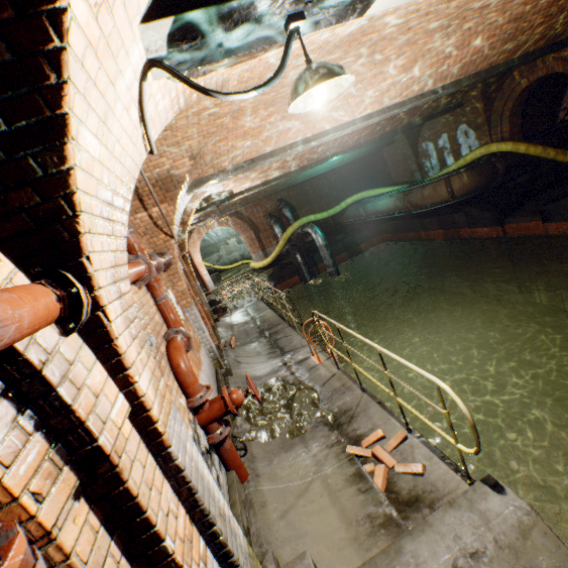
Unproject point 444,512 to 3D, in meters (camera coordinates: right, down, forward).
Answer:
(1.41, 2.01, 2.78)

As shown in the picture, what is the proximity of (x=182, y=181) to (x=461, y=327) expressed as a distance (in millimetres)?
14546

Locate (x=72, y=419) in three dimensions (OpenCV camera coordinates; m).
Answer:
(-0.90, 0.57, 1.39)

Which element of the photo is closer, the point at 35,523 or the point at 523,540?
the point at 35,523

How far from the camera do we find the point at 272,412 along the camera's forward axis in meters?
5.39

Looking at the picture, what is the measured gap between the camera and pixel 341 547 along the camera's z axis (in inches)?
117

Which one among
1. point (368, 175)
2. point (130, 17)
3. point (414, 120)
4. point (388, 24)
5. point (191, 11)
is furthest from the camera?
point (368, 175)

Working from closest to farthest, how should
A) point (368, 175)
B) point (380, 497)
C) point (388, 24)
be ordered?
point (380, 497) < point (388, 24) < point (368, 175)

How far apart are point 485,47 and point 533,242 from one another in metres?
8.36

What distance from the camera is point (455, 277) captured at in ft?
55.0

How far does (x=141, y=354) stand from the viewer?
6.85ft

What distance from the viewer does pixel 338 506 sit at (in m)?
3.40

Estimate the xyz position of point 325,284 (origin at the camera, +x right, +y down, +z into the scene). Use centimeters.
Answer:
(271, 2, 2095)

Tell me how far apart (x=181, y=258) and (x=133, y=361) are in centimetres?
898

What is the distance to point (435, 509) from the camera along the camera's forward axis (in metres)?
3.09

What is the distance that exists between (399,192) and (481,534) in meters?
14.2

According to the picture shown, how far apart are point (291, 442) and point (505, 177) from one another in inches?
604

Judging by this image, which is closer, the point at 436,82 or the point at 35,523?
the point at 35,523

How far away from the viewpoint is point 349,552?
291cm

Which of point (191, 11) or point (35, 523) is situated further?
point (191, 11)

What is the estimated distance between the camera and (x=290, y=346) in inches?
329

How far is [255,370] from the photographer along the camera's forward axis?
7.38m

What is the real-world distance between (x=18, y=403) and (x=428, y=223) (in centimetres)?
1814
